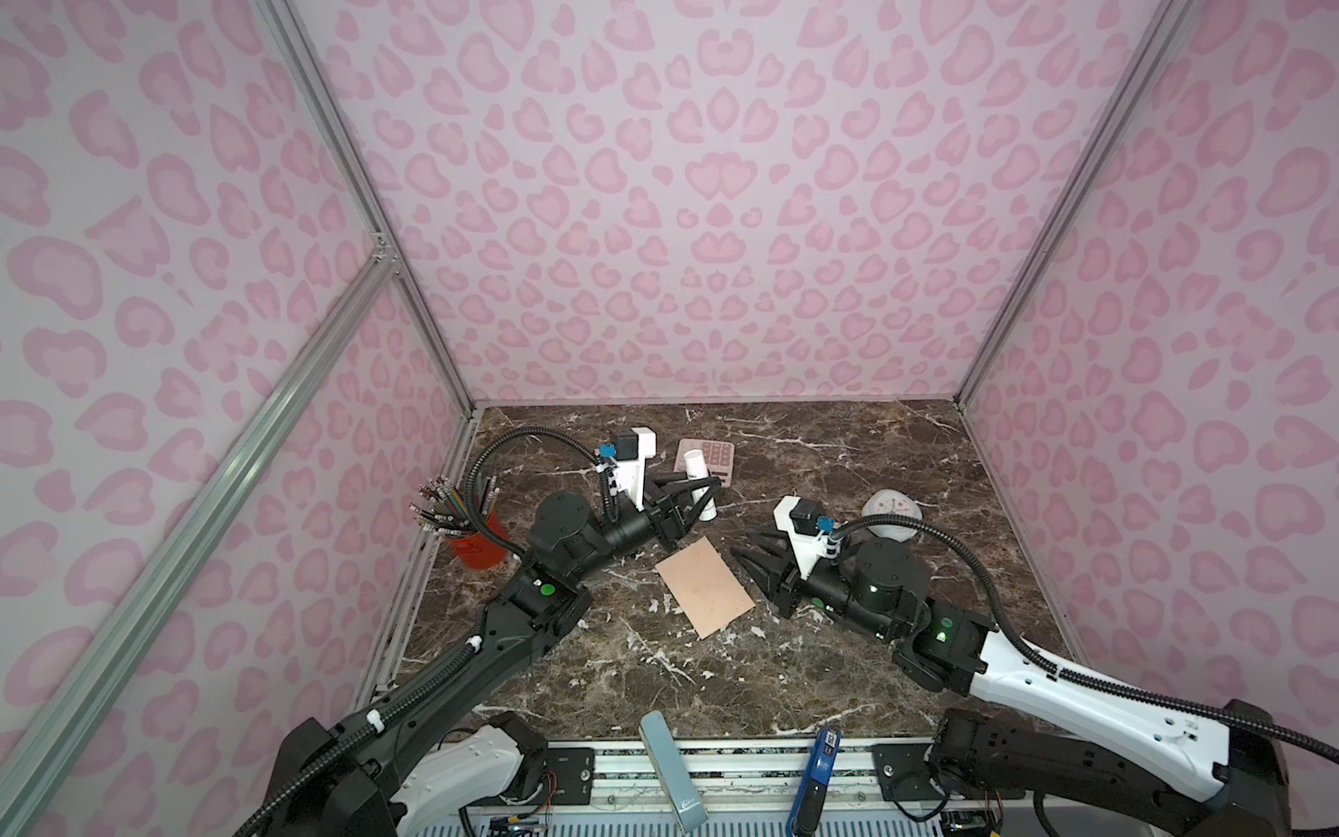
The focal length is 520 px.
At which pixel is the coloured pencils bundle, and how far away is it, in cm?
(441, 508), 86.0 cm
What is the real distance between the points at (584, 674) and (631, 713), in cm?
9.9
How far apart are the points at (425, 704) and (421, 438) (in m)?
0.77
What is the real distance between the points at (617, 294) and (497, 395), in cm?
42.3
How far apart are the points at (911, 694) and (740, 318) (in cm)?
75.6
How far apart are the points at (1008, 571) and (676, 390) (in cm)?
77.2
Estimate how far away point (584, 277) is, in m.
1.02
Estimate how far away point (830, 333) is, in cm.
113.3
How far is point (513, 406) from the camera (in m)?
1.23
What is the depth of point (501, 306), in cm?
107.1
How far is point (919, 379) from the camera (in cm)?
123.1
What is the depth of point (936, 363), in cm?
119.6
